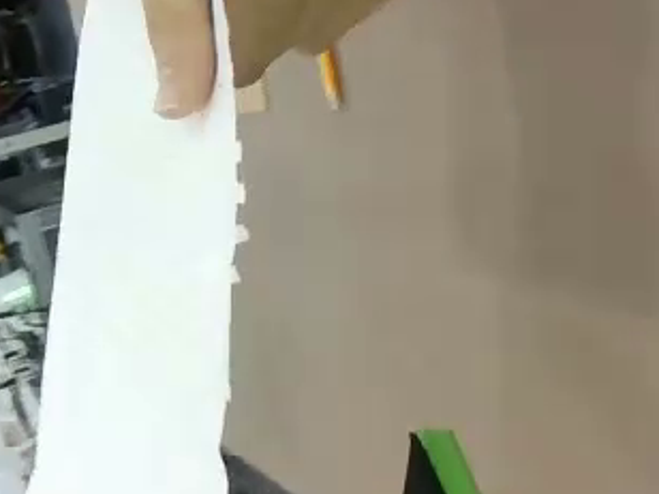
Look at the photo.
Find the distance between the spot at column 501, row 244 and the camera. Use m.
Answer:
It's about 0.399 metres away.
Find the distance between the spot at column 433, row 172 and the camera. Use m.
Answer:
It's about 0.425 metres away.
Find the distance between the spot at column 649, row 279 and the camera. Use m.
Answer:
It's about 0.326 metres away.
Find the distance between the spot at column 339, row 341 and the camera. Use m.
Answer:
It's about 0.562 metres away.
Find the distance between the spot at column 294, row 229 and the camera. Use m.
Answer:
It's about 0.568 metres away.
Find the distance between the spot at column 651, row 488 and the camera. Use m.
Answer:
It's about 0.352 metres away.
